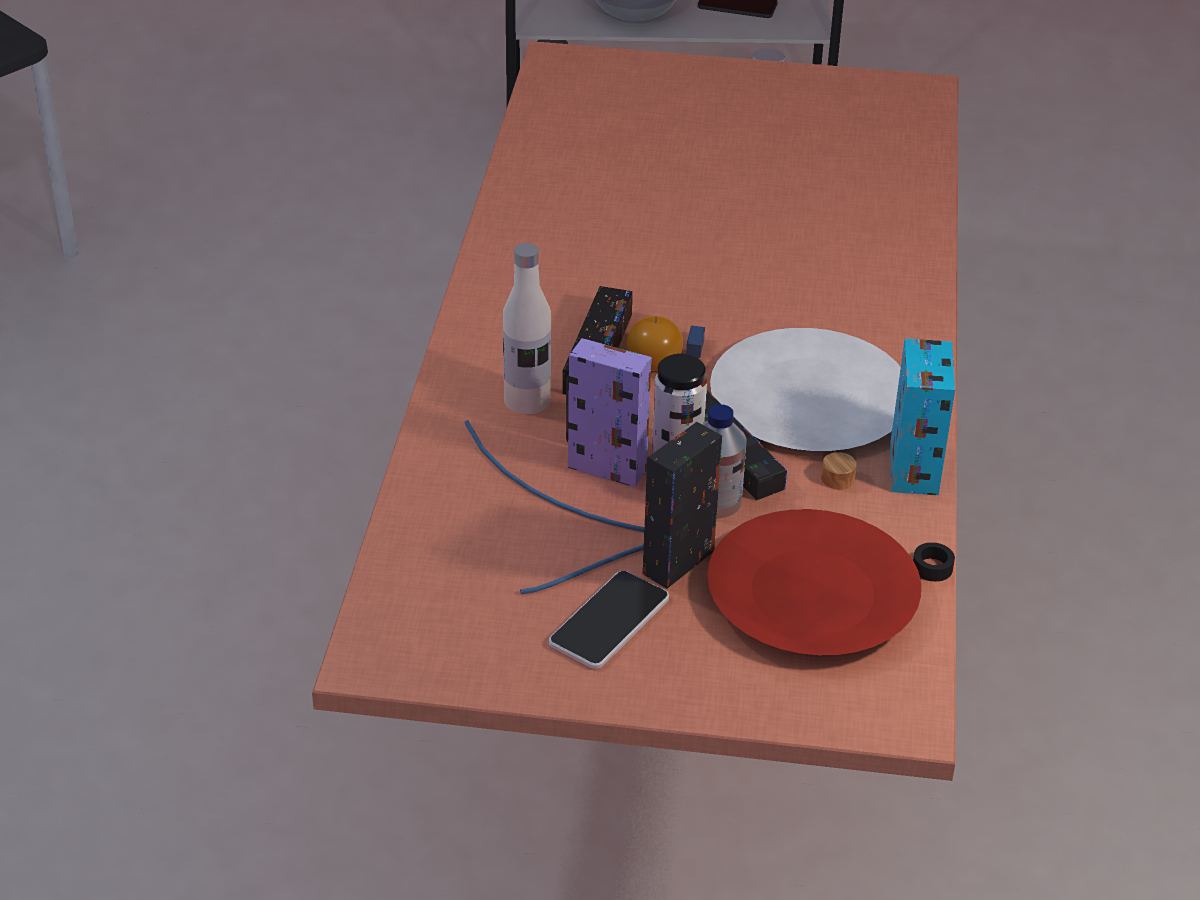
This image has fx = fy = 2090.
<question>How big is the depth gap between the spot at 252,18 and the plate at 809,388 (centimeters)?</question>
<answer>215 centimetres.</answer>
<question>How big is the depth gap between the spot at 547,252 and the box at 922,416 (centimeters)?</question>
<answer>47 centimetres.</answer>
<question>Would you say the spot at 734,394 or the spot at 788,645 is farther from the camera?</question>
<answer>The spot at 734,394.</answer>
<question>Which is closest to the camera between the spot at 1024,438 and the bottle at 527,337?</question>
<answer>The bottle at 527,337.</answer>
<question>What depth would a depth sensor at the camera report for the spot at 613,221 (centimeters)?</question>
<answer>301 centimetres.</answer>
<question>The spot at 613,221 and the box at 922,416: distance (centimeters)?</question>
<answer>71 centimetres.</answer>
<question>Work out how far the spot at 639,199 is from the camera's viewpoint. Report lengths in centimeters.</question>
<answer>305 centimetres.</answer>
